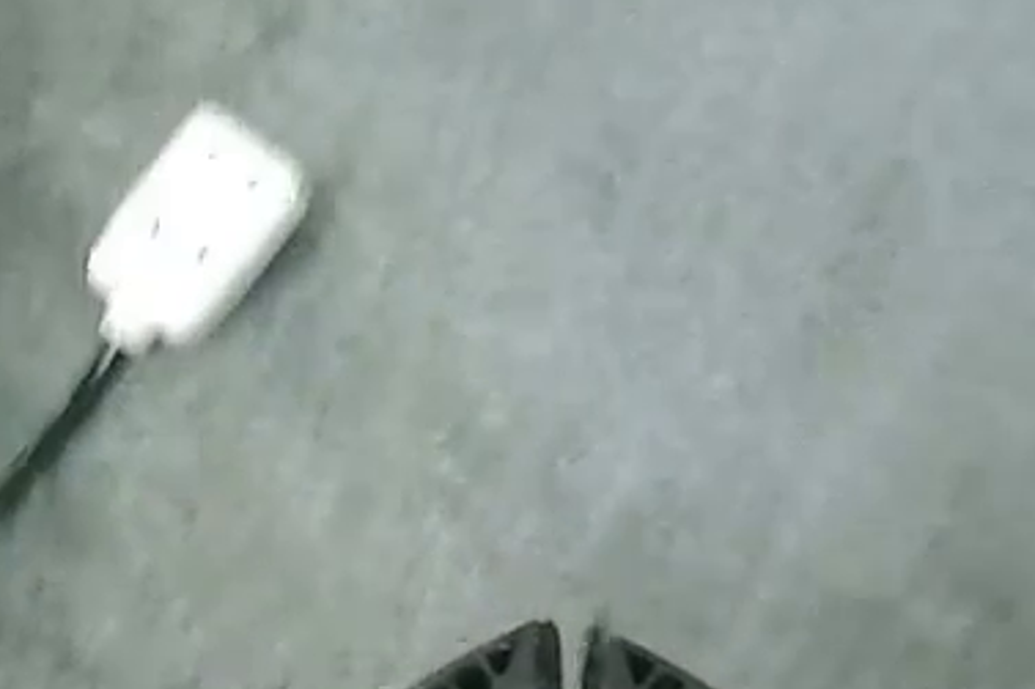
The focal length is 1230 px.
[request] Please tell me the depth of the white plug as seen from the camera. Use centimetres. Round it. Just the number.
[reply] 29
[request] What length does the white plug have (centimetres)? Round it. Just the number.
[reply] 6
